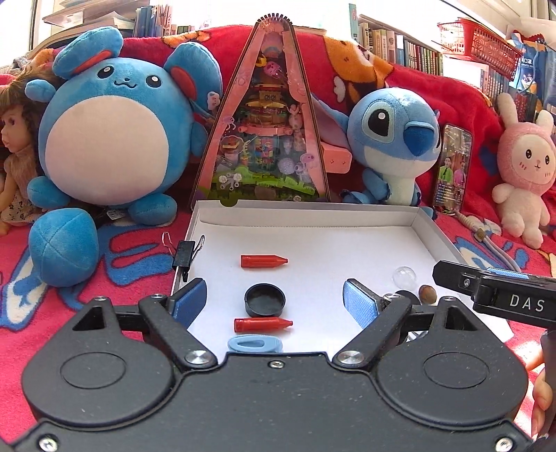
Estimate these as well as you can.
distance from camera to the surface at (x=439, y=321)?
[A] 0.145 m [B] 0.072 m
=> [B]
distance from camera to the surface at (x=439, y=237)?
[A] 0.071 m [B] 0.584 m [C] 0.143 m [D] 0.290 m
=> [D]
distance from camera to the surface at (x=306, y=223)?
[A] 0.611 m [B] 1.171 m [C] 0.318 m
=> [C]
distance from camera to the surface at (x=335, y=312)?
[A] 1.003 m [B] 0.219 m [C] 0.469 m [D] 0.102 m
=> [B]
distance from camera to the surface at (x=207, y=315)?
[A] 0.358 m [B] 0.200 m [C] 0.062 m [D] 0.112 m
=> [B]
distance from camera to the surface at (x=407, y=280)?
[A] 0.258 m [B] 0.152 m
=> [A]
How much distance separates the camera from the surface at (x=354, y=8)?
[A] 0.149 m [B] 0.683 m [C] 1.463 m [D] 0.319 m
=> [D]
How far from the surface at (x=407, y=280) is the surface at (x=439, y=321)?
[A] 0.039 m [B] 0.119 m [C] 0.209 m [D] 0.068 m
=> [C]
